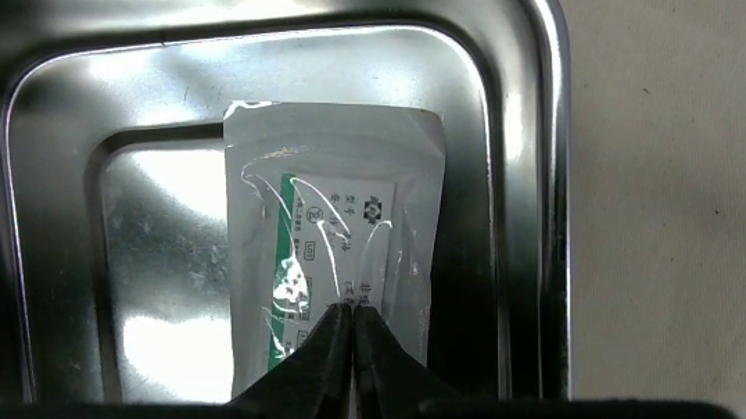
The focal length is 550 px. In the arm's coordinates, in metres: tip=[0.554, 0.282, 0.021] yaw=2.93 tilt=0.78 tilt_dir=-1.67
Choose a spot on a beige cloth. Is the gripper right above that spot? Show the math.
Beige cloth: at (687, 32)
Going straight down, the gripper lands at: (345, 303)
Error right in the image ~ 0.089 m
Error up in the image ~ 0.074 m
Image right, in the arm's axes = (cos(yaw), sin(yaw)) = (cos(2.93), sin(2.93)) = (-0.978, 0.210)
Image up, in the arm's axes = (-sin(yaw), cos(yaw)) = (-0.210, -0.978)
Move = error right * image right + error up * image up = 0.089 * (-0.978, 0.210) + 0.074 * (-0.210, -0.978) = (-0.103, -0.054) m
New position = tip + move = (0.554, 0.282) + (-0.103, -0.054) = (0.451, 0.228) m
Distance to move = sqrt((-0.103)**2 + (-0.054)**2) = 0.116 m
Lined up (within 0.02 m)? 0.116 >= 0.02, so no
